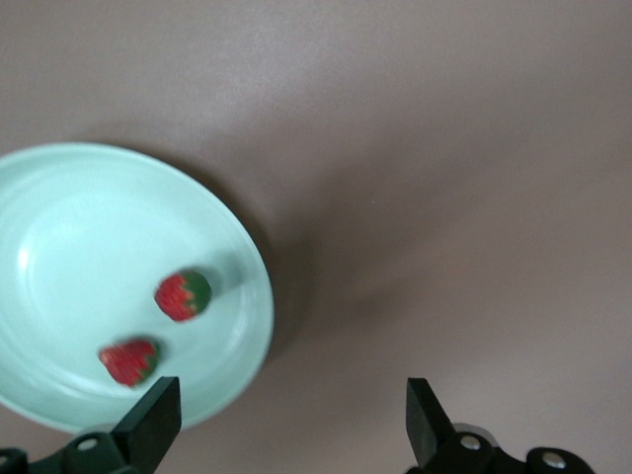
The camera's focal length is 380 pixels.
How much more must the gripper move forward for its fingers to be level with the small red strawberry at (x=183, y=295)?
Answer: The small red strawberry at (x=183, y=295): 0.066 metres.
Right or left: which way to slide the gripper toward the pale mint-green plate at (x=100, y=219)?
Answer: Left, as far as I can tell.
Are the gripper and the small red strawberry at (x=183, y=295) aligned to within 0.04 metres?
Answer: no
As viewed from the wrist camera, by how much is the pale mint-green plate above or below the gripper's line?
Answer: Nudge it 0.069 metres up.
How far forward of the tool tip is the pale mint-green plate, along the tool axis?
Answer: Around 0.075 metres forward.
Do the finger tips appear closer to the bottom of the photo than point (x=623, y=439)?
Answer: No.
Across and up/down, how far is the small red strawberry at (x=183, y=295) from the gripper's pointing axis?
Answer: It's 0.071 metres left and 0.024 metres up in the gripper's frame.
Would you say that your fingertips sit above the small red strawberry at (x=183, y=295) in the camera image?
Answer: No.
